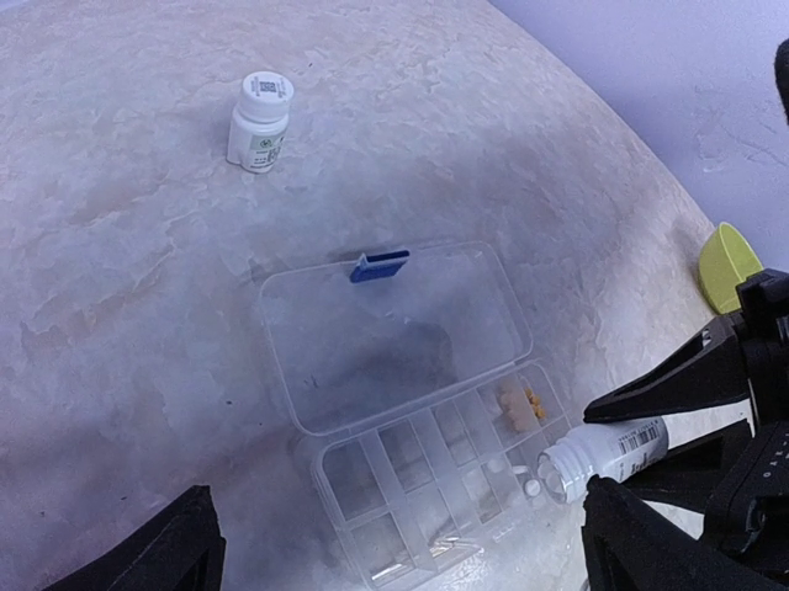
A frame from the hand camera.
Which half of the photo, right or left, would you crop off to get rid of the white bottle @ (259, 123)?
left
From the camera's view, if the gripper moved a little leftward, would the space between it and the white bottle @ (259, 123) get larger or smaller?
smaller
